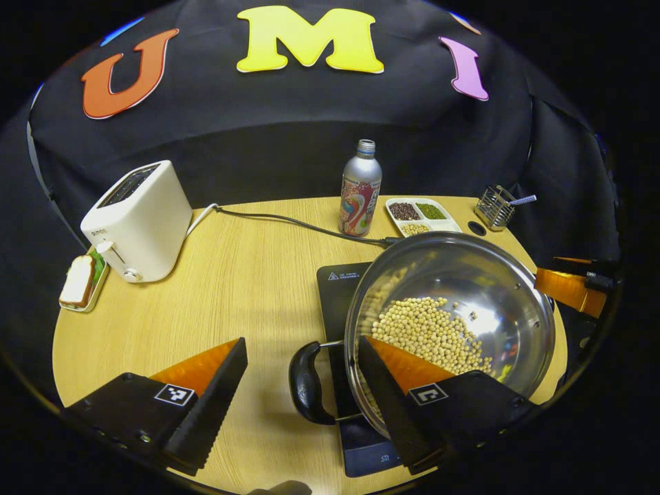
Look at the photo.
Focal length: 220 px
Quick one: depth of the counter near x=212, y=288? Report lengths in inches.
11.8
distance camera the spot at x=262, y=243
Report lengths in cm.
38.1
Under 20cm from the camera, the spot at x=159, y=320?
Nope
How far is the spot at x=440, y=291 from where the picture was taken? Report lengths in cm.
25.3
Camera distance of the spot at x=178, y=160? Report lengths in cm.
40.8
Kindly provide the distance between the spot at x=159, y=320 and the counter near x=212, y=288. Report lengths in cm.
10.8
